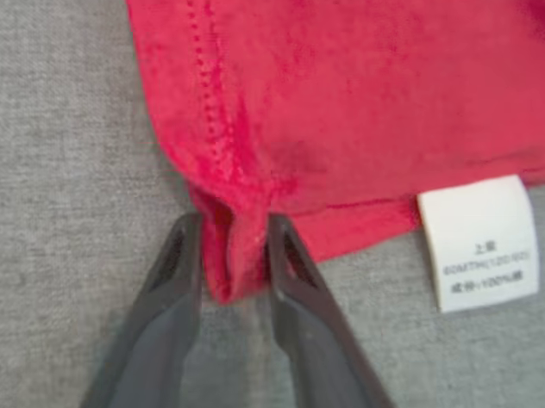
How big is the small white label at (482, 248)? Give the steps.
True span ≈ 3.1 cm
Edges: (470, 184), (494, 305)
Span in the image = √((494 − 470)² + (305 − 184)²) = 123 px
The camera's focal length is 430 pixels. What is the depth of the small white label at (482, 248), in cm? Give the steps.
Distance = focal length × true span / span in the image = 430 × 3.1 / 123 = 10.8 cm
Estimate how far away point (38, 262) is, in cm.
8.9
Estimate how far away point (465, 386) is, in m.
0.101
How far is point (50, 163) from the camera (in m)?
0.094
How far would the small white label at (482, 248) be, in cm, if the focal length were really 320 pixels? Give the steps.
Distance = focal length × true span / span in the image = 320 × 3.1 / 123 = 8.1 cm
